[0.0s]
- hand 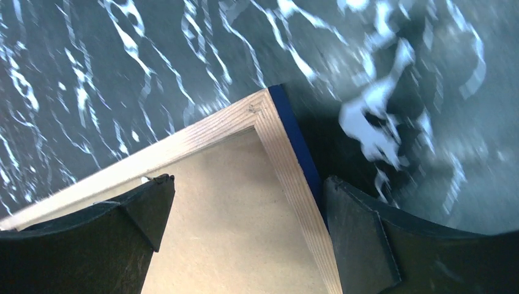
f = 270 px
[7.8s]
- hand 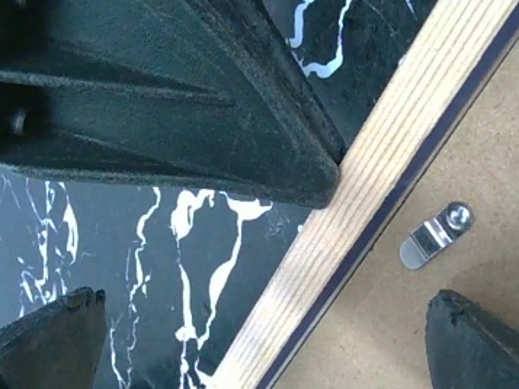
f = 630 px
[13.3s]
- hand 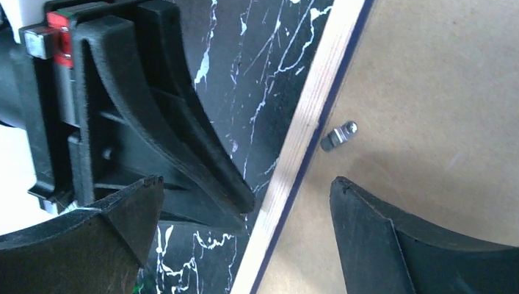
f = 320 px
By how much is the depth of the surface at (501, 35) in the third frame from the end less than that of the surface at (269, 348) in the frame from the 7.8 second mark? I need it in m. 0.081 meters.
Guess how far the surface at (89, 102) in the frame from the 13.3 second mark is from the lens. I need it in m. 0.126 meters.
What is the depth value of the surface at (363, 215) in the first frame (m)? 0.093 meters.
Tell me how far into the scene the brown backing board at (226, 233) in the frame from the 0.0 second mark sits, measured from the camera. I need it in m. 0.195 meters.
